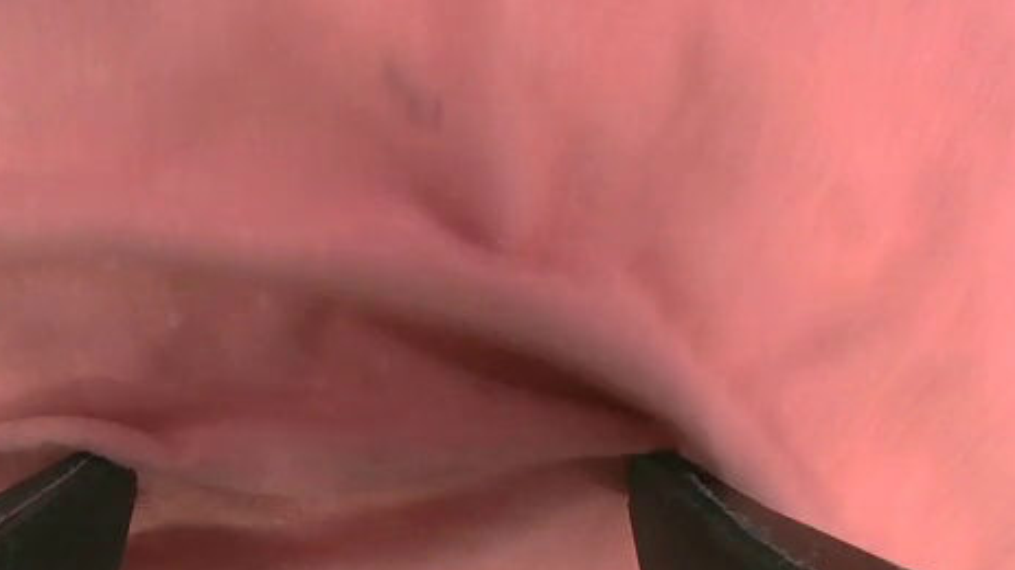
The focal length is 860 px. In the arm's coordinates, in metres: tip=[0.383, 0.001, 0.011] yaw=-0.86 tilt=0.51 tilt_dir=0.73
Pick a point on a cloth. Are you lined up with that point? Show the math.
Cloth: at (369, 165)
Spot straight below the gripper: (378, 450)
Error right in the image ≈ -0.002 m
Error up in the image ≈ 0.050 m
Image right, in the arm's axes = (cos(yaw), sin(yaw)) = (cos(-0.86), sin(-0.86)) = (0.652, -0.758)
Image up, in the arm's axes = (-sin(yaw), cos(yaw)) = (0.758, 0.652)
Move = error right * image right + error up * image up = -0.002 * (0.652, -0.758) + 0.050 * (0.758, 0.652) = (0.037, 0.034) m
Goal = tip + move = (0.383, 0.001) + (0.037, 0.034) = (0.420, 0.035) m
Distance to move = sqrt(0.037^2 + 0.034^2) = 0.050 m
Lined up (within 0.02 m)? 0.050 >= 0.02, so no
